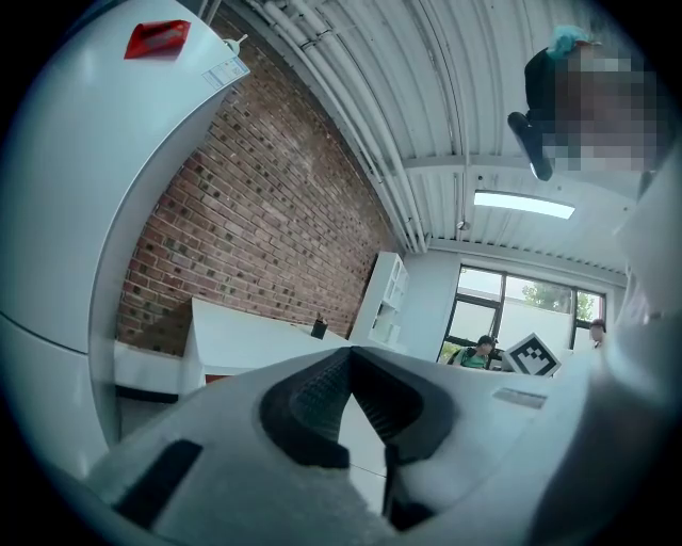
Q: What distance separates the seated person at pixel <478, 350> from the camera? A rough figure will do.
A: 1.62 m.
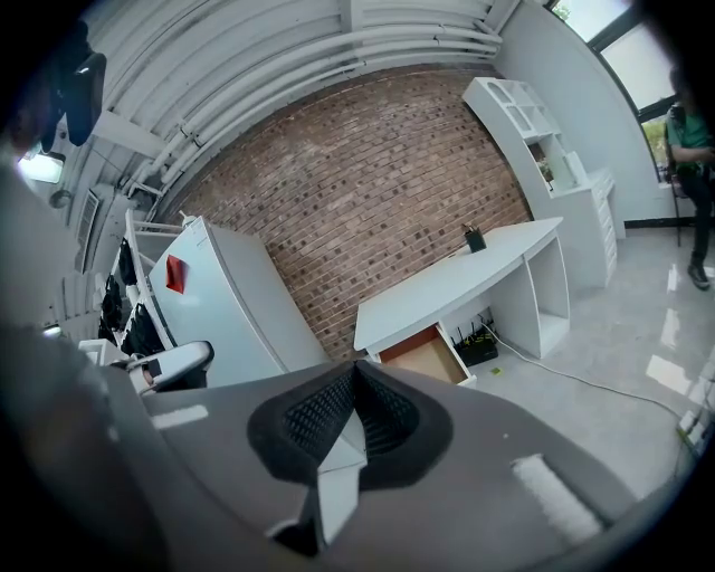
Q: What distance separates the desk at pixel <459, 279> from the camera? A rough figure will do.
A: 0.69 m.
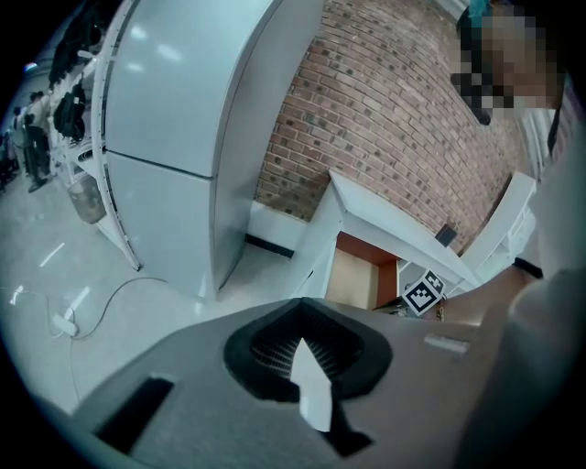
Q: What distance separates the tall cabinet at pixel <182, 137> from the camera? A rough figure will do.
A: 0.21 m.
